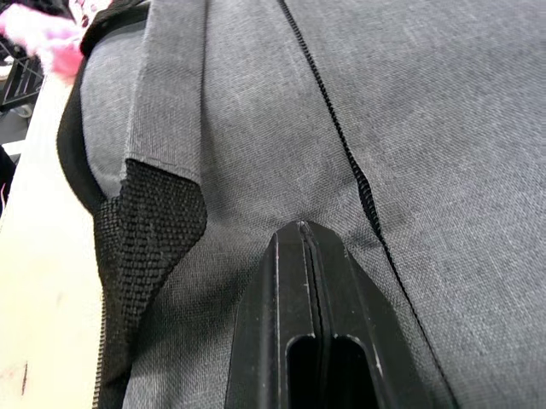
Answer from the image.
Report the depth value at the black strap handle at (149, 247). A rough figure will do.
It's 3 inches away.
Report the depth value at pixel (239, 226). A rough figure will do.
It's 4 inches away.
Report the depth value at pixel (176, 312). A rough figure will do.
It's 3 inches away.
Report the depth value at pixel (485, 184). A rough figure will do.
It's 3 inches away.
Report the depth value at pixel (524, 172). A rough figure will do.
It's 3 inches away.
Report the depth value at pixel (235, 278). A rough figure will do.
It's 4 inches away.
